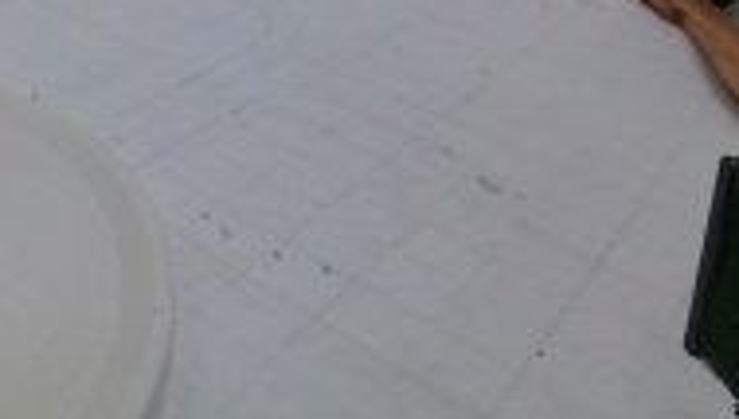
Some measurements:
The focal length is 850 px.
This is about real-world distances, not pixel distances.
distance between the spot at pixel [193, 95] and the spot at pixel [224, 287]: 4.3 inches
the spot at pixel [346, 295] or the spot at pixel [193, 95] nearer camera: The spot at pixel [346, 295]
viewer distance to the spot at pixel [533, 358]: 9.2 inches
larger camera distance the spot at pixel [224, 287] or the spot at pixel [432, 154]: The spot at pixel [432, 154]
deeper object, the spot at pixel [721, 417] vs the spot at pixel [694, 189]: The spot at pixel [694, 189]
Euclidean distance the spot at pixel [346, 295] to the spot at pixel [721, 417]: 3.7 inches
